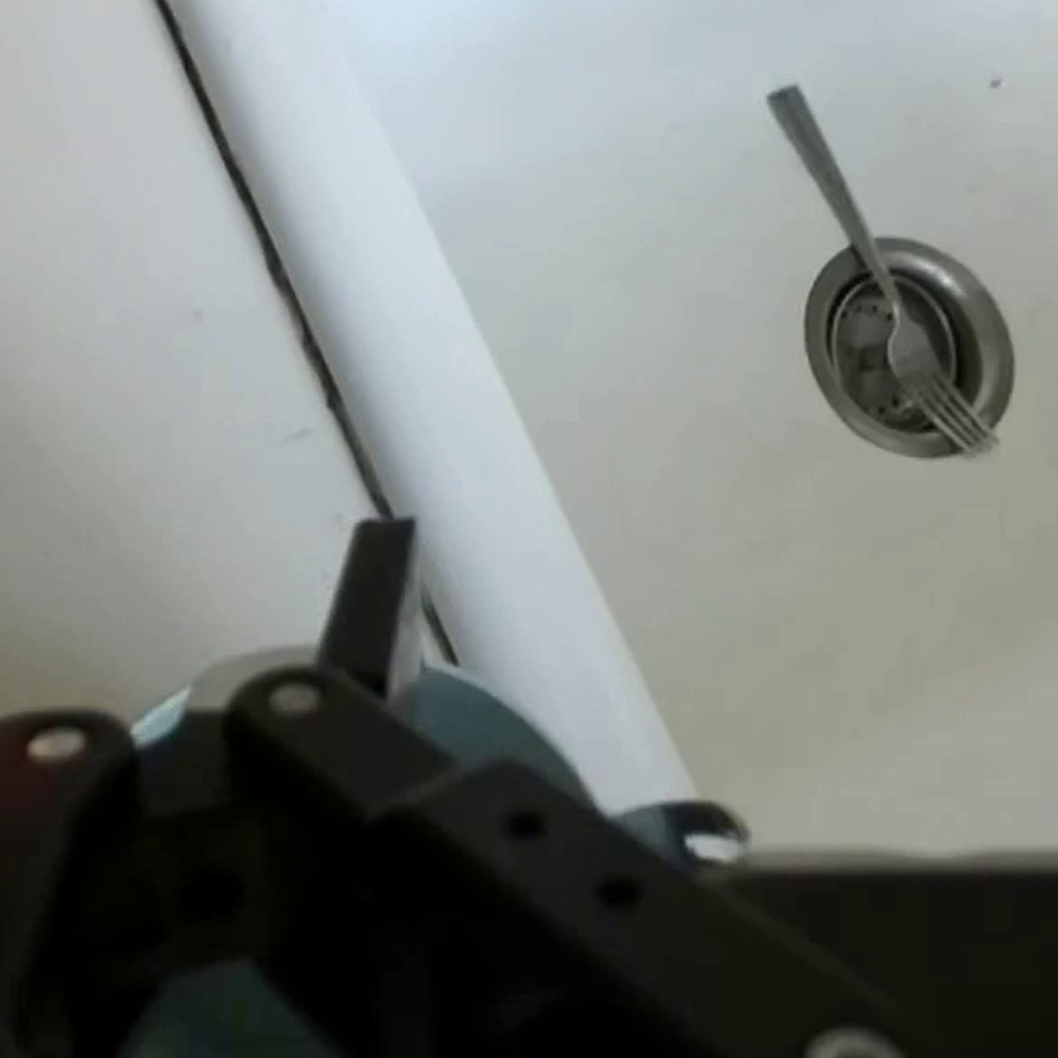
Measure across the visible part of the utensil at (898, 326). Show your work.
Physical size ≈ 20.2 cm
Edges: (768, 94), (971, 455)
Apparent size = √((971 − 768)² + (455 − 94)²) = 414 px
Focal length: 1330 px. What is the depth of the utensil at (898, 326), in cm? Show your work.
Distance = focal length × physical size ÷ apparent size = 1330 × 20.2 ÷ 414 = 64.9 cm
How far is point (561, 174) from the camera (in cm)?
60.0
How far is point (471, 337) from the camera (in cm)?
36.4
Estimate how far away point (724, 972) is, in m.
0.075
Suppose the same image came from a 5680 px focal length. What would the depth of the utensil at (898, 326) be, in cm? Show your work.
Distance = focal length × physical size ÷ apparent size = 5680 × 20.2 ÷ 414 = 277.1 cm
